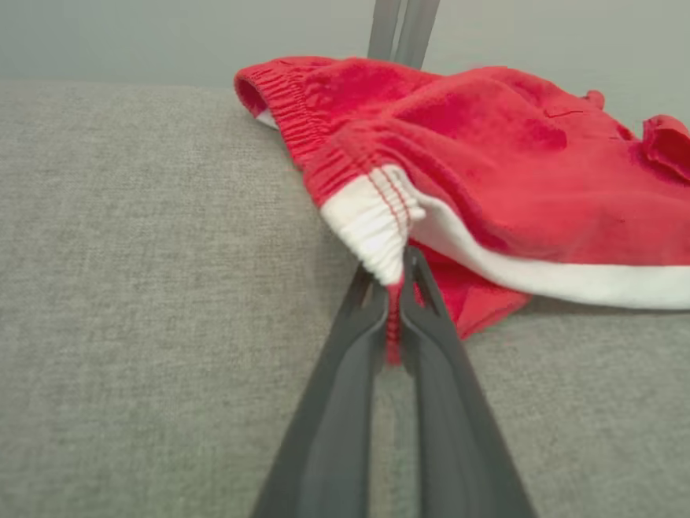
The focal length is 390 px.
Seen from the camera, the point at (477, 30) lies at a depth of 18.4 in.
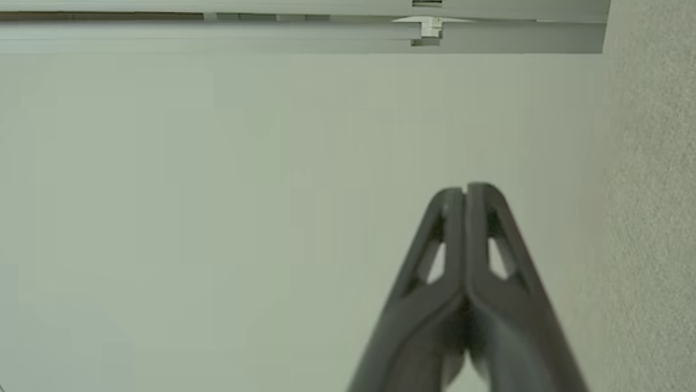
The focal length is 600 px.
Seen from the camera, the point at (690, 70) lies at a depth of 9.8 in.
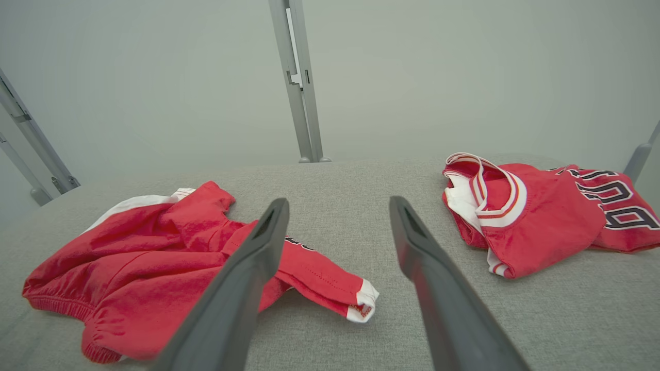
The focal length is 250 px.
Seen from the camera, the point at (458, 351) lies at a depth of 2.2 in.
